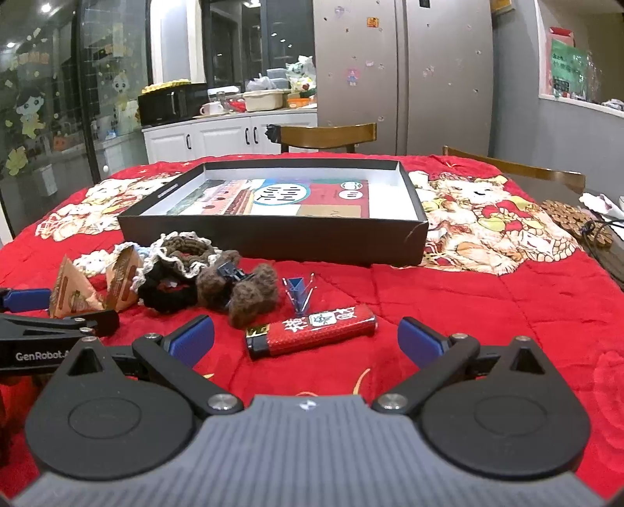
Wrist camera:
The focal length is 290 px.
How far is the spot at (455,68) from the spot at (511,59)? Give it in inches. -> Estimated: 12.9 in.
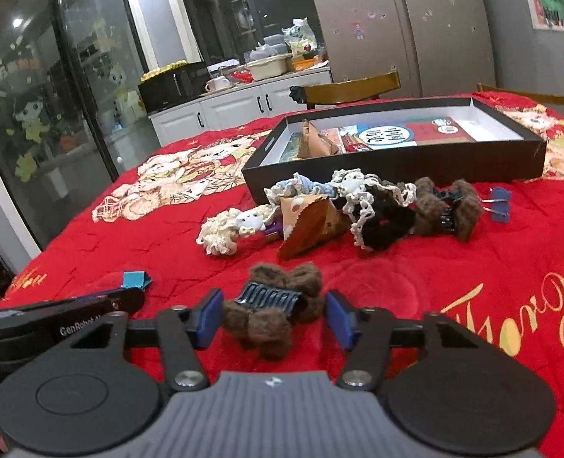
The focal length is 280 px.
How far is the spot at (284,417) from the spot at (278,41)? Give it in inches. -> Estimated: 87.6 in.
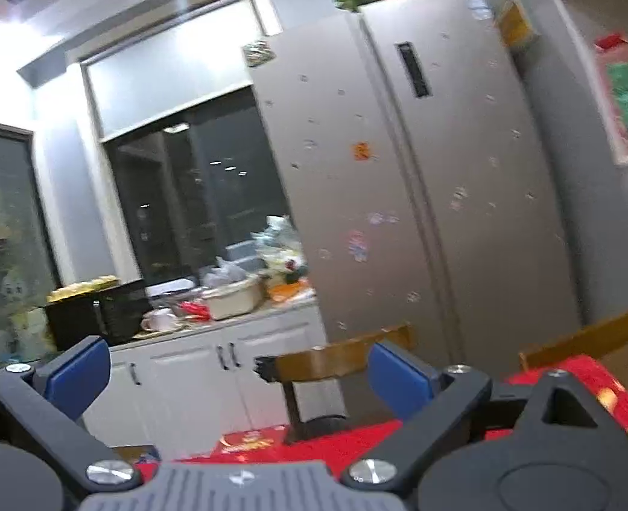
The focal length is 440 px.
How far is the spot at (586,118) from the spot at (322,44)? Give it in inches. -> Estimated: 36.4 in.
